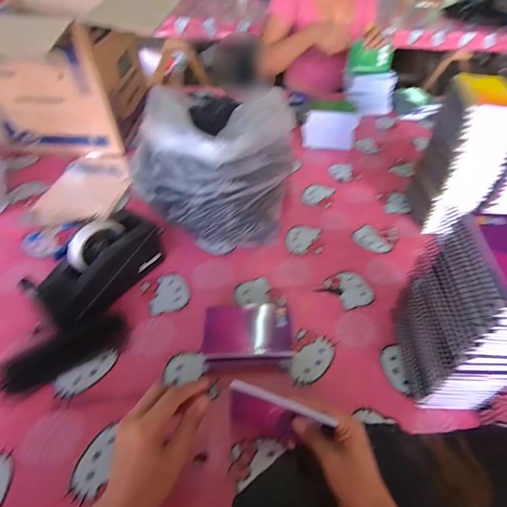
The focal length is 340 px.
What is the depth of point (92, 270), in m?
0.504
